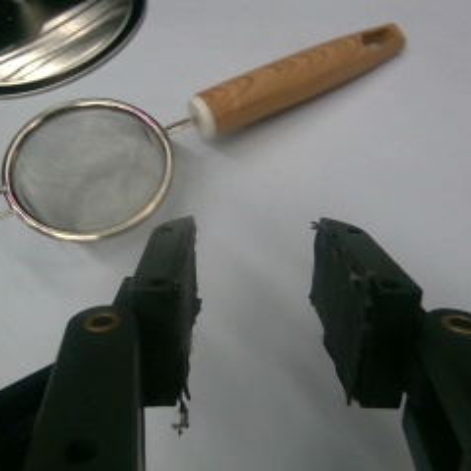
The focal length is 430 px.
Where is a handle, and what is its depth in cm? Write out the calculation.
Position in the image: (258, 93)
Edges: (290, 57), (306, 99)
Size in the image = sqrt((306 - 290)^2 + (99 - 57)^2) = 45 px
True size: about 2.1 cm
Depth = focal length * true size / size in the image = 430 * 2.1 / 45 = 20.1 cm
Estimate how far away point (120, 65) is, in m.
0.249
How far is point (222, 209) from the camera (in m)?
0.190
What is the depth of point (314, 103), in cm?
21.6
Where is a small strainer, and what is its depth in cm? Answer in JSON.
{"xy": [87, 163], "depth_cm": 20.3}
